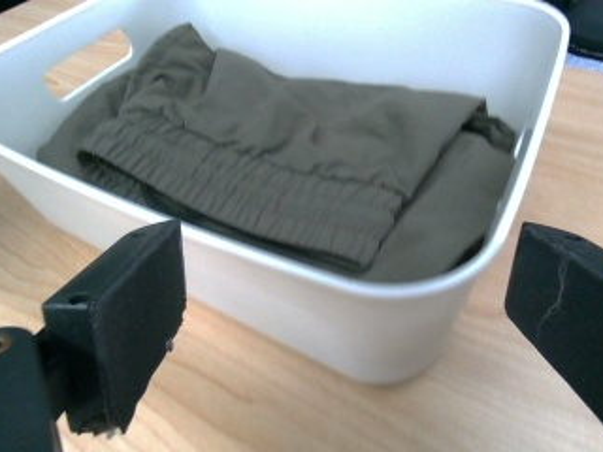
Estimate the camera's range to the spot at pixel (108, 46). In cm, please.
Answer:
~43.9 centimeters
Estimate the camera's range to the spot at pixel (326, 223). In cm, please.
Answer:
~20.3 centimeters
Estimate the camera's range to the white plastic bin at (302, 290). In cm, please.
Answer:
~12.4 centimeters
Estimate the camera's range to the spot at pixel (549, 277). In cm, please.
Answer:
~8.3 centimeters
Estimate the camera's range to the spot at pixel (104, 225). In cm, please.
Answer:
~18.0 centimeters
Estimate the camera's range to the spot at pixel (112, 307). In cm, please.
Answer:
~6.7 centimeters
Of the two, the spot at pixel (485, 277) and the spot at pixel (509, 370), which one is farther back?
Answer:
the spot at pixel (485, 277)
